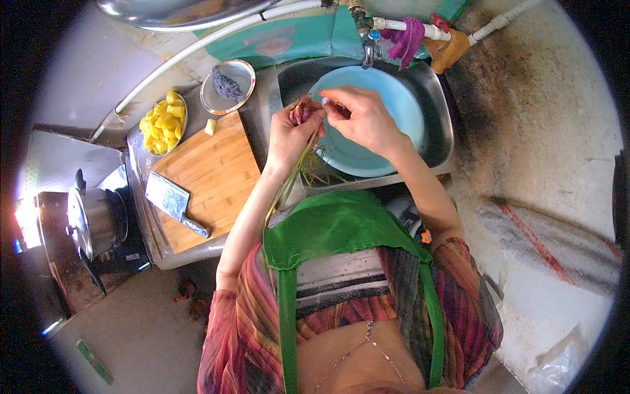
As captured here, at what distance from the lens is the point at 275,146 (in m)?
0.27

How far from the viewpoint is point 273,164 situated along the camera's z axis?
268 millimetres

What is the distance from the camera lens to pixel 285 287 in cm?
19.3

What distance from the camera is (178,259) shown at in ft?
1.74

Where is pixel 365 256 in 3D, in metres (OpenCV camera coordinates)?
(0.046, 0.061, 0.212)

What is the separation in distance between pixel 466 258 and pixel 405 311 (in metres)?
0.15

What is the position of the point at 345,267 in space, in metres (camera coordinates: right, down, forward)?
(0.024, 0.073, 0.213)

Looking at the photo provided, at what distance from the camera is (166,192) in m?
0.46

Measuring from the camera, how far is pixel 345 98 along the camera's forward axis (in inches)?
8.99

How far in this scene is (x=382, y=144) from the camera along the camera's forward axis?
252 millimetres

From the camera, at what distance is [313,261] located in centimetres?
21.6

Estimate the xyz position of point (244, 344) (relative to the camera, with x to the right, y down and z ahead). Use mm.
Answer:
(-82, 149, 159)

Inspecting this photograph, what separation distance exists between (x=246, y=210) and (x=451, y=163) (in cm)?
54.9

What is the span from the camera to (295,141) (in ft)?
0.85
